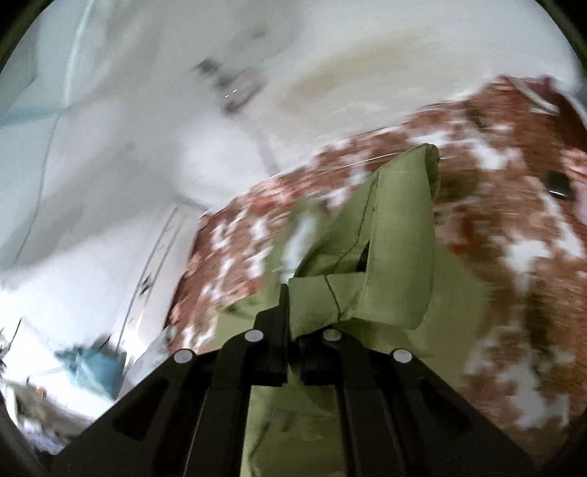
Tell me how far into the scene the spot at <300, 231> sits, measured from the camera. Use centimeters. Somewhere near 67.8 cm.
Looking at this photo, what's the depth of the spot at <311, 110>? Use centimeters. The camera is 66.1 cm from the spot at <311, 110>.
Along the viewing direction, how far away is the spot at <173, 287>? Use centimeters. I'd estimate 123.3 cm.
